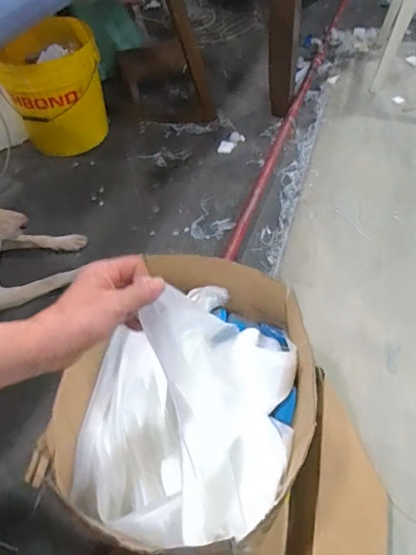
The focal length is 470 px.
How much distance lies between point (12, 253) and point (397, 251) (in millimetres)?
1044

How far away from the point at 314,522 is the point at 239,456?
0.178m

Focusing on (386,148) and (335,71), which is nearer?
(386,148)

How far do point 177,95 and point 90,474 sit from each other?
55.01 inches

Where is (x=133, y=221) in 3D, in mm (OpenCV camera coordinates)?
(-220, -177, 1405)

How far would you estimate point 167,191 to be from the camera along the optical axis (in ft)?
4.754

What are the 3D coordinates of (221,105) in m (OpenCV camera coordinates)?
(0.053, -0.660, 1.699)

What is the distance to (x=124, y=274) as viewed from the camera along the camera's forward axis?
1.694 feet

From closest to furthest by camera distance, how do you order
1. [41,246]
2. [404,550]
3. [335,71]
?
[404,550], [41,246], [335,71]

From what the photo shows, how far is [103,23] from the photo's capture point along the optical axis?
1428mm

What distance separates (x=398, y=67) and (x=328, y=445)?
1.446 m

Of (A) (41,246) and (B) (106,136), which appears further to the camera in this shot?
(B) (106,136)

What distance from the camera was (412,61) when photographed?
1.736 metres

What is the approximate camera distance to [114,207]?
144.4 centimetres

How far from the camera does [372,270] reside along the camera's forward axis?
1237 millimetres

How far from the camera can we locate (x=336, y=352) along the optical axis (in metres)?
1.101

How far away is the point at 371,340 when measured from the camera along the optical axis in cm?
111.8

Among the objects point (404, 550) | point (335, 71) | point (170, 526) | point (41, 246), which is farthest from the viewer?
point (335, 71)

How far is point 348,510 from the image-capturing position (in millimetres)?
867

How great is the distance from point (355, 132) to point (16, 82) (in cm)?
109.9

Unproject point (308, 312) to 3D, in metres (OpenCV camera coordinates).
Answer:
(0.243, 0.073, 1.162)

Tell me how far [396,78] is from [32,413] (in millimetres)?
1592

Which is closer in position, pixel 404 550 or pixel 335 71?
pixel 404 550
